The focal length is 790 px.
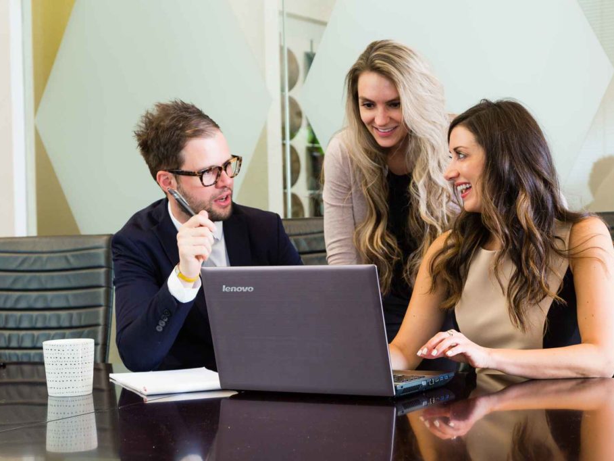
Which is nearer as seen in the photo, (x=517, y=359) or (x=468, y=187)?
(x=517, y=359)

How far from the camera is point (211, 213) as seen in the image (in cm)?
208

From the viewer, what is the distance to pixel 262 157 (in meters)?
3.61

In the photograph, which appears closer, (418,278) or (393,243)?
(418,278)

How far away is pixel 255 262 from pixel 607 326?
94 cm

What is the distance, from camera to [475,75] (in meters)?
3.11

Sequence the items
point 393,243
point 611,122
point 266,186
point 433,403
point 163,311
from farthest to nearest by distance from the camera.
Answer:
point 266,186, point 611,122, point 393,243, point 163,311, point 433,403

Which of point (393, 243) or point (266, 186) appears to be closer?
point (393, 243)

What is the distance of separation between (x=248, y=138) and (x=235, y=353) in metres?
2.29

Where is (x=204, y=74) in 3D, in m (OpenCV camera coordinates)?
(-0.49, -0.74, 3.76)

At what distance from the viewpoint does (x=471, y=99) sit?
3.11 metres

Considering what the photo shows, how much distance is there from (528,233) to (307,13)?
6.71 ft

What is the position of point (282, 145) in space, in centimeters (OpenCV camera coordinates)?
(-11, -38, 356)

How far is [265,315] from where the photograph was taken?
4.52ft

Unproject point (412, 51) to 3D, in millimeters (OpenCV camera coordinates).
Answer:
(308, -523, 2298)

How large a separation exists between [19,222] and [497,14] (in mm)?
2661

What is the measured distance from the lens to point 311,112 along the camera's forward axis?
3.48 metres

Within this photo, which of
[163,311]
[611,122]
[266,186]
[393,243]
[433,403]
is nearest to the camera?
[433,403]

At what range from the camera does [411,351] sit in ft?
6.10

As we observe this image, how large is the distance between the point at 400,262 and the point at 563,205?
24.7 inches

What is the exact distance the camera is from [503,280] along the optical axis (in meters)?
1.81

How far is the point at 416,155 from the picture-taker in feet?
7.67

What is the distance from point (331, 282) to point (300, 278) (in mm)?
58
